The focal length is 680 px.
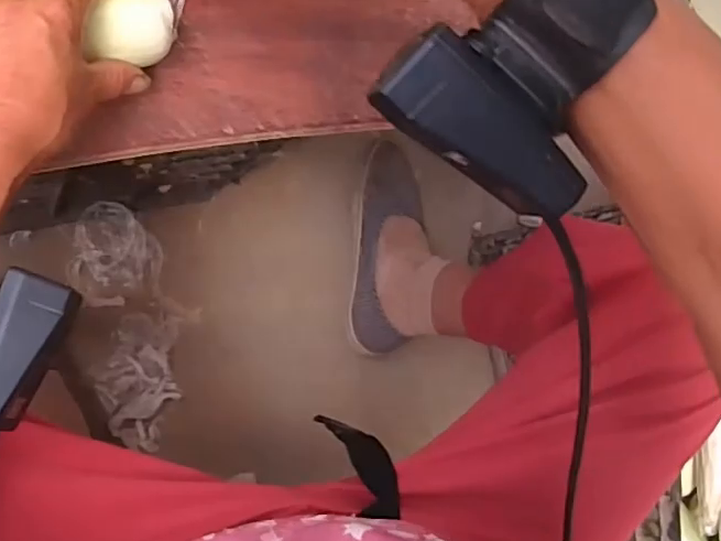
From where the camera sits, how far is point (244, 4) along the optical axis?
424 millimetres

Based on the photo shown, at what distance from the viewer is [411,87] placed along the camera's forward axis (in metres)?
0.199

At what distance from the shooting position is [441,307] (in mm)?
657

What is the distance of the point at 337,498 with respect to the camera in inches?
15.29

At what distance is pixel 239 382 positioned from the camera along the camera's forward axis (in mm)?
677

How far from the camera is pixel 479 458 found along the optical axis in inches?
16.02

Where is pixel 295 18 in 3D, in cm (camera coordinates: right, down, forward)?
(-3.5, -17.1, 43.9)

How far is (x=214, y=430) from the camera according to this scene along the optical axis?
66.2 cm

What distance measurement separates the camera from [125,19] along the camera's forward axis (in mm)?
338

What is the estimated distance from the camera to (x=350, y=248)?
74.7cm

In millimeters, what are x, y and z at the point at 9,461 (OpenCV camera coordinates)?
(-174, 95, 296)
